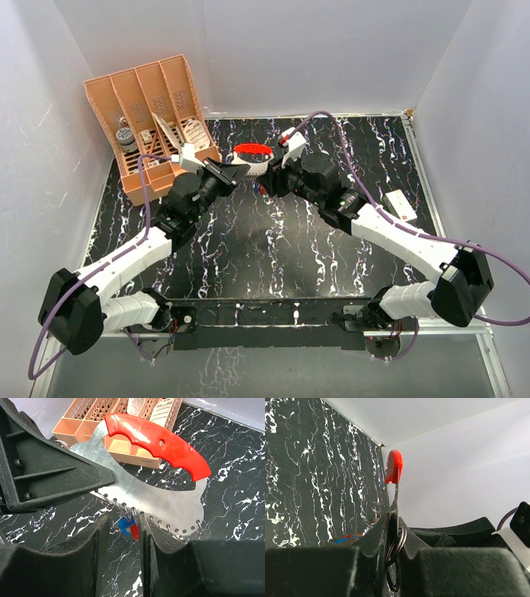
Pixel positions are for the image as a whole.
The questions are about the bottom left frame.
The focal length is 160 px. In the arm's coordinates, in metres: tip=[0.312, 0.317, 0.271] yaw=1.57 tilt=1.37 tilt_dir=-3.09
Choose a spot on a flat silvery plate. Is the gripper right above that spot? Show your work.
Flat silvery plate: at (166, 497)
Where the gripper would land: (131, 528)
Offset right in the image ~ 0.040 m
Offset up in the image ~ 0.020 m
Image right, in the arm's axes = (cos(yaw), sin(yaw)) = (cos(1.57), sin(1.57)) = (0.001, 1.000)
Image up, in the arm's axes = (-sin(yaw), cos(yaw)) = (-1.000, 0.001)
Move = offset right * image right + offset up * image up = 0.040 * (0.001, 1.000) + 0.020 * (-1.000, 0.001) = (-0.020, 0.040) m
Goal = tip + move = (0.312, 0.317) + (-0.020, 0.040) = (0.292, 0.357) m
Length of the move = sqrt((-0.020)**2 + 0.040**2) = 0.045 m
Lined up (within 0.02 m)? 0.045 >= 0.02, so no
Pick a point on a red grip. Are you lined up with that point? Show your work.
Red grip: at (157, 442)
Where the gripper would land: (131, 528)
Offset right in the image ~ 0.037 m
Offset up in the image ~ 0.063 m
Image right, in the arm's axes = (cos(yaw), sin(yaw)) = (cos(1.57), sin(1.57)) = (0.001, 1.000)
Image up, in the arm's axes = (-sin(yaw), cos(yaw)) = (-1.000, 0.001)
Move = offset right * image right + offset up * image up = 0.037 * (0.001, 1.000) + 0.063 * (-1.000, 0.001) = (-0.063, 0.037) m
Goal = tip + move = (0.312, 0.317) + (-0.063, 0.037) = (0.249, 0.354) m
Length of the move = sqrt((-0.063)**2 + 0.037**2) = 0.073 m
Lined up (within 0.02 m)? 0.073 >= 0.02, so no
